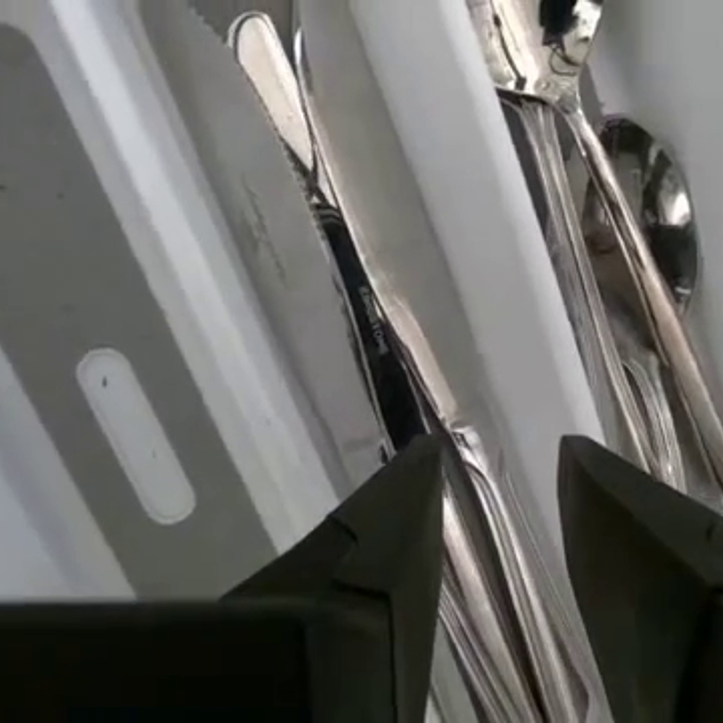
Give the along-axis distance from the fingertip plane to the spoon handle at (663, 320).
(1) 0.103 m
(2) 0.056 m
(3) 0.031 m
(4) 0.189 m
(2) 0.056 m

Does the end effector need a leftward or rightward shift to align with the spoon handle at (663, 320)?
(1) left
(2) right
(2) right

